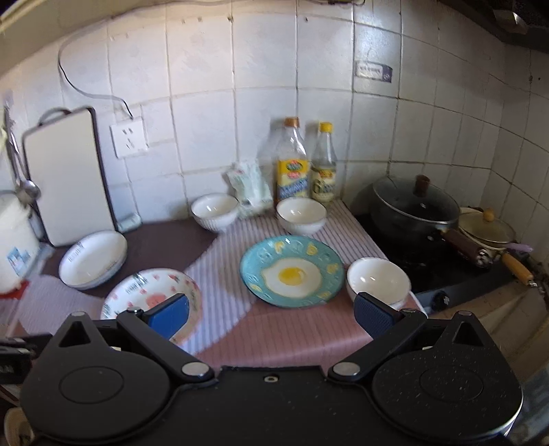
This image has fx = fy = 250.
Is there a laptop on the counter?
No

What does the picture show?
A kitchen counter with plates, bowls, two bottles and lidded cookware against a tiled wall, with black gripper parts in the foreground.

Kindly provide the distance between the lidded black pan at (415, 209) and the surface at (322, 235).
Looks like 24.0 cm.

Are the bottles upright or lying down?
Upright

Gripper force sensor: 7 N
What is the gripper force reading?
7 N

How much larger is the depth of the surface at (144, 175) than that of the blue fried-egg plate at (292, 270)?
Depth difference is 9.2 cm.

